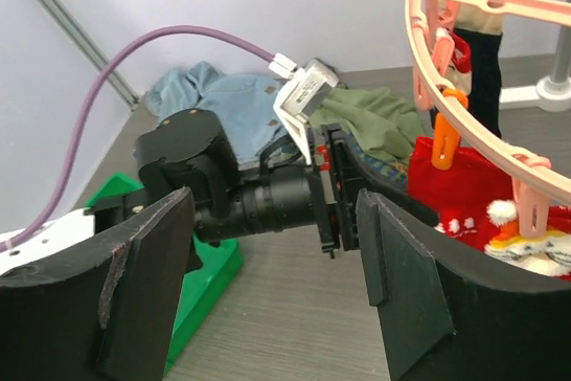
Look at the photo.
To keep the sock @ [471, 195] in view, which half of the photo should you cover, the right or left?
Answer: Left.
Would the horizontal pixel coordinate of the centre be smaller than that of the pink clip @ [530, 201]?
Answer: Yes.
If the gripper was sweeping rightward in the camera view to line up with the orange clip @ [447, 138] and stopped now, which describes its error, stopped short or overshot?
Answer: Stopped short.
